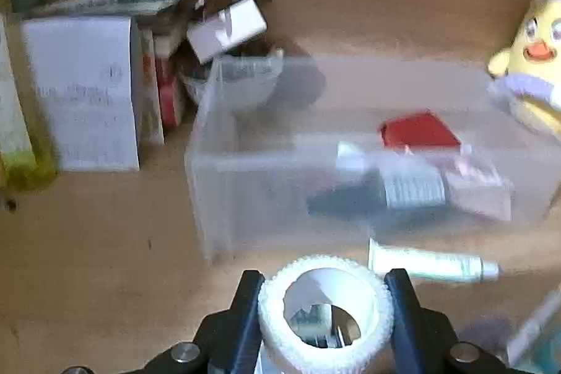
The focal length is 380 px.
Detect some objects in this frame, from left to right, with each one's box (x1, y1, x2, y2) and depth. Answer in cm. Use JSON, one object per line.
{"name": "red object", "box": [155, 57, 185, 129], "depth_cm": 32.6}
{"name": "white tube", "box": [368, 239, 500, 283], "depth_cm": 22.7}
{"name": "red object", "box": [379, 111, 460, 150], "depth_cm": 33.3}

